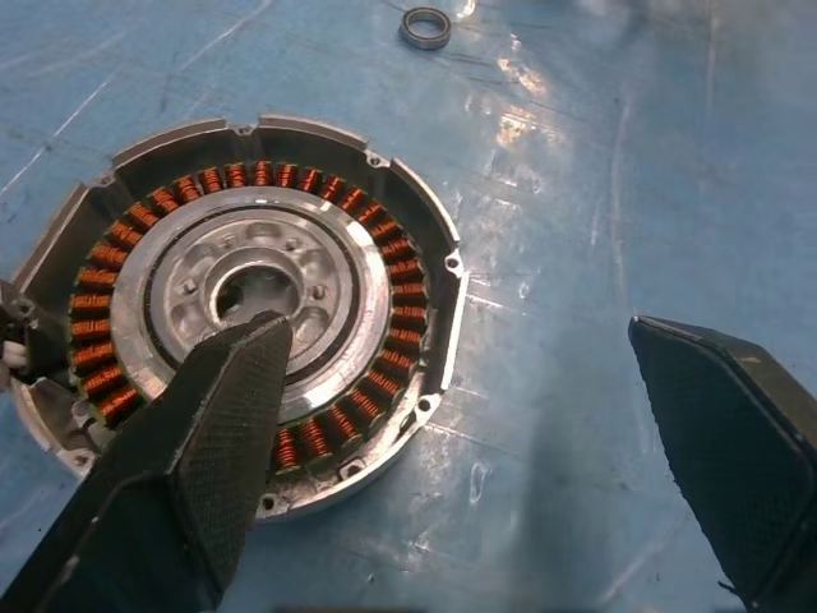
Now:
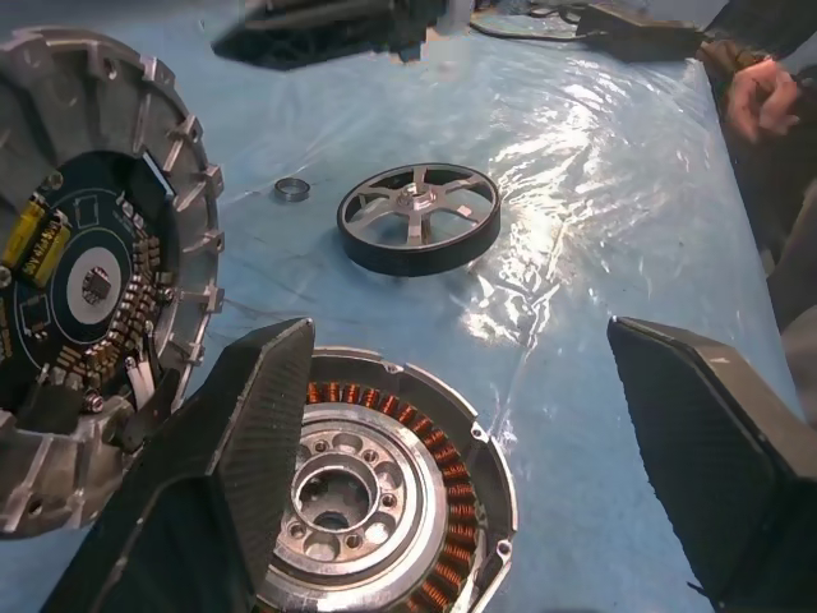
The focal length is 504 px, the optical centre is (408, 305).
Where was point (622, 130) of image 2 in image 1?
out of view
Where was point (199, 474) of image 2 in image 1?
on the gripper
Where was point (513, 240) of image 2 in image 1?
out of view
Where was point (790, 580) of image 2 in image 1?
on the gripper
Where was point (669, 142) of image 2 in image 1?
out of view
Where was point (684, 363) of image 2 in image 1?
on the gripper
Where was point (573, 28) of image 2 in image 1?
out of view
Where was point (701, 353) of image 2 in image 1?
on the gripper
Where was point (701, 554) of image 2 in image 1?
on the gripper
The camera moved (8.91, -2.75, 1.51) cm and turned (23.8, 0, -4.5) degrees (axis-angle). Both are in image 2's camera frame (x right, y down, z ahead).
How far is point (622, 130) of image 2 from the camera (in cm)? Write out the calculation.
Match in image 1: out of view, so can't triangulate
Depth by eye ≈ 43.8 cm
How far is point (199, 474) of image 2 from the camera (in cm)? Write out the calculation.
Match in image 1: it moves with the camera, so can't triangulate
Depth by eye ≈ 5.9 cm
